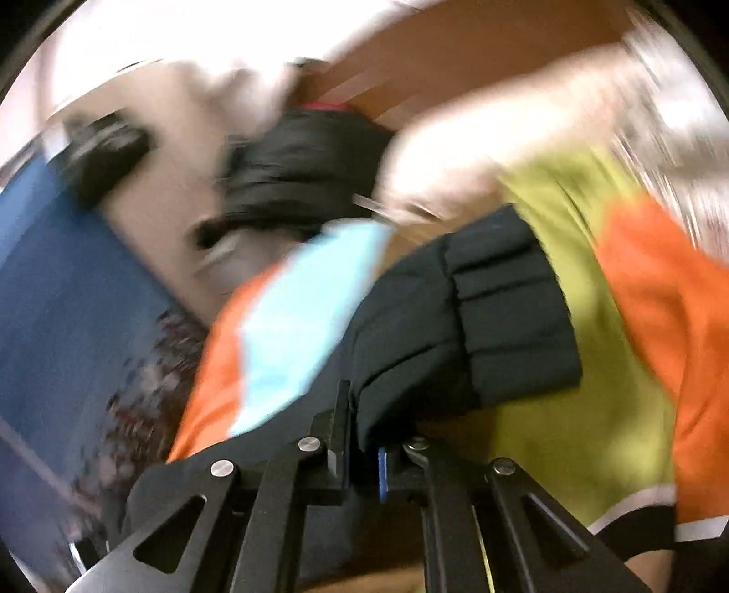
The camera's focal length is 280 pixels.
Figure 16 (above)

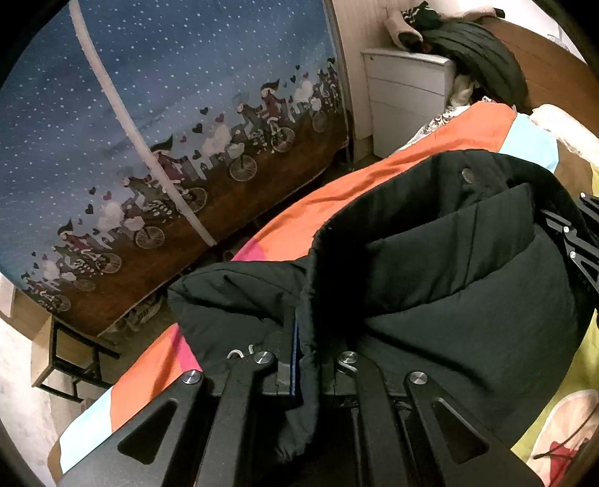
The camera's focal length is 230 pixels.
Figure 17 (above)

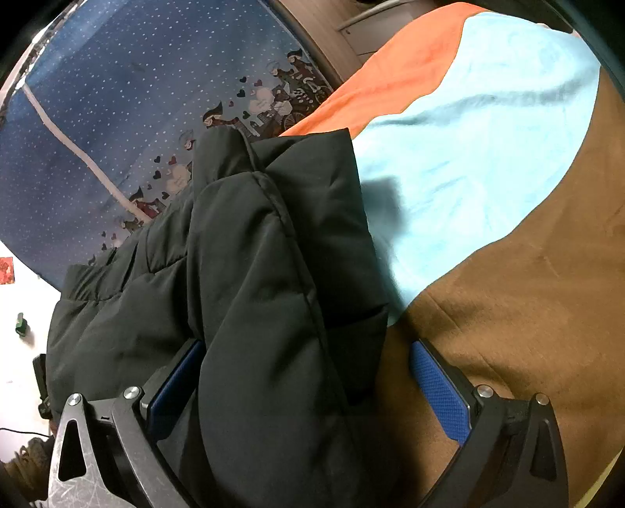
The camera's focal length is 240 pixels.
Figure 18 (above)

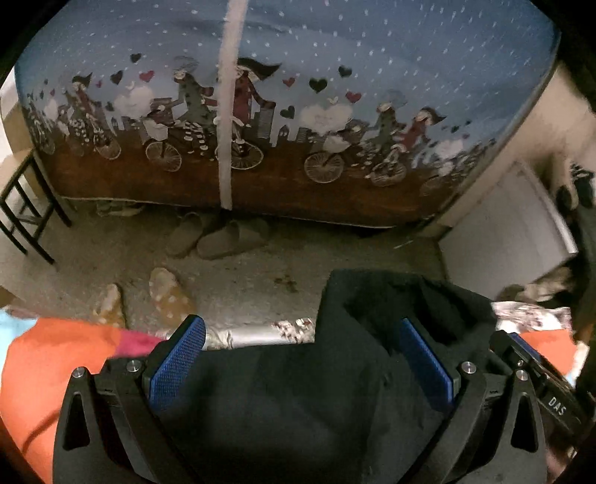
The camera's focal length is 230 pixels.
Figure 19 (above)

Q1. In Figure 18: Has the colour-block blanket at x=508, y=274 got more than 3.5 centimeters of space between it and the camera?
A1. Yes

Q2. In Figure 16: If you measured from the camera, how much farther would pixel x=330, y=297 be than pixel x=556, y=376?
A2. Relative to pixel x=556, y=376, pixel x=330, y=297 is further back by 24.8 centimeters.

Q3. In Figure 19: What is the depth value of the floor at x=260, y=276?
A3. The floor at x=260, y=276 appears at a camera distance of 71.7 centimeters.

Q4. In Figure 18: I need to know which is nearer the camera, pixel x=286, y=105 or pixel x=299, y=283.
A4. Of the two, pixel x=286, y=105 and pixel x=299, y=283, the one nearest the camera is pixel x=299, y=283.

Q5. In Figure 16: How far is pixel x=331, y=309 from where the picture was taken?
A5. From where the picture was taken, pixel x=331, y=309 is about 30.9 centimeters away.

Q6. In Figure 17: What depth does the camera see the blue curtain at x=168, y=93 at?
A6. The blue curtain at x=168, y=93 sits 40.3 centimeters from the camera.

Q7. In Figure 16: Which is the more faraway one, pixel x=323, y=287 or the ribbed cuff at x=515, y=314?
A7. When pixel x=323, y=287 and the ribbed cuff at x=515, y=314 are compared by camera distance, the farther is pixel x=323, y=287.

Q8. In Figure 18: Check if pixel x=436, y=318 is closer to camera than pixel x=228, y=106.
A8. Yes

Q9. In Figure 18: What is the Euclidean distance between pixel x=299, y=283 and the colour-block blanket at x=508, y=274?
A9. Measured in 3D, the distance from pixel x=299, y=283 to the colour-block blanket at x=508, y=274 is 9.9 centimeters.

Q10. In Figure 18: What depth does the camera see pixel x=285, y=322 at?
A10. The photo places pixel x=285, y=322 at a depth of 7.8 centimeters.

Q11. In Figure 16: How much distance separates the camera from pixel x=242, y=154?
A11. Pixel x=242, y=154 lies at roughly 83.9 centimeters from the camera.

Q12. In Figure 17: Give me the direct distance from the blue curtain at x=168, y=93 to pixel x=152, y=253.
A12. From the blue curtain at x=168, y=93 to pixel x=152, y=253 it is 49.7 centimeters.

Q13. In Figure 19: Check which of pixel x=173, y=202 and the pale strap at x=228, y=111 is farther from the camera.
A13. Between pixel x=173, y=202 and the pale strap at x=228, y=111, the one lying at greater depth is pixel x=173, y=202.

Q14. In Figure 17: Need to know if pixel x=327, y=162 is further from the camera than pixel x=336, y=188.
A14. Yes

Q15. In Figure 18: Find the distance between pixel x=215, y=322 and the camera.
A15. Pixel x=215, y=322 lies at roughly 9.0 centimeters from the camera.

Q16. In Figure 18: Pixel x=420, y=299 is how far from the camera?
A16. The scene depth at pixel x=420, y=299 is 10.6 centimeters.

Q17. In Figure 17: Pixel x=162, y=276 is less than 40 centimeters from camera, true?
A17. No

